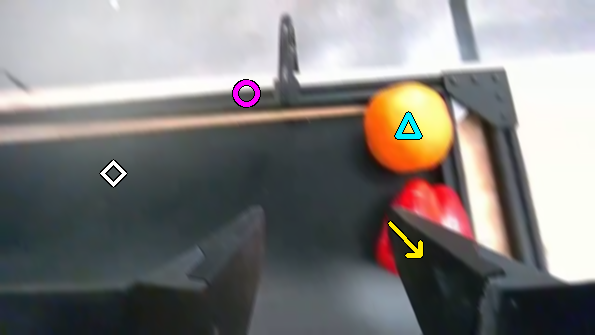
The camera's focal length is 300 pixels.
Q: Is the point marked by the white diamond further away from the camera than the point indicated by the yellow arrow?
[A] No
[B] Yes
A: B
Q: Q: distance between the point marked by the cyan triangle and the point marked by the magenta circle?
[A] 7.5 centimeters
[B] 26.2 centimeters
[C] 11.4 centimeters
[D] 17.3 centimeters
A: D
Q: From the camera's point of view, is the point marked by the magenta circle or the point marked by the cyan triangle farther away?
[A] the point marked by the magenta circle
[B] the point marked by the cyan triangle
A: A
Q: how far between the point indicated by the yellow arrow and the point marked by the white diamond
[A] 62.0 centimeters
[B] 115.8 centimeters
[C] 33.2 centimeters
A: C
